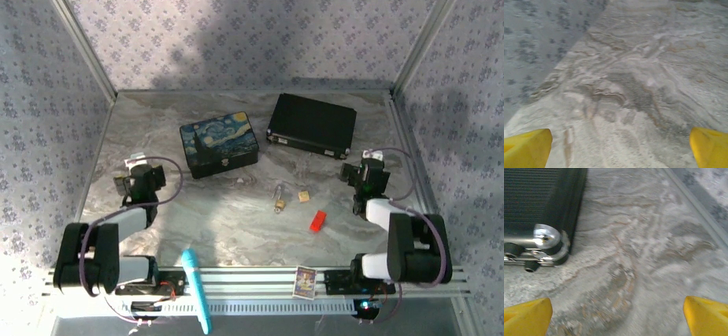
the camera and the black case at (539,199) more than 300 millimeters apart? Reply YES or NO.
NO
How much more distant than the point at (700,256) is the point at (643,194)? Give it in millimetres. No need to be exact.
61 millimeters
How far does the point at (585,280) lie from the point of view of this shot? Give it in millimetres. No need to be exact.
160 millimeters
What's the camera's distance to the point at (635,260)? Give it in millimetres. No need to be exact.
176 millimeters
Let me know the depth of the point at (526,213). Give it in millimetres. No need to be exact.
118 millimeters
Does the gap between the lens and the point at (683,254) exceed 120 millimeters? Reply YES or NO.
YES
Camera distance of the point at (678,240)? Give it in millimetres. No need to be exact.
195 millimeters
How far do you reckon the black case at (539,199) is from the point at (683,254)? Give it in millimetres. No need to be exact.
181 millimeters
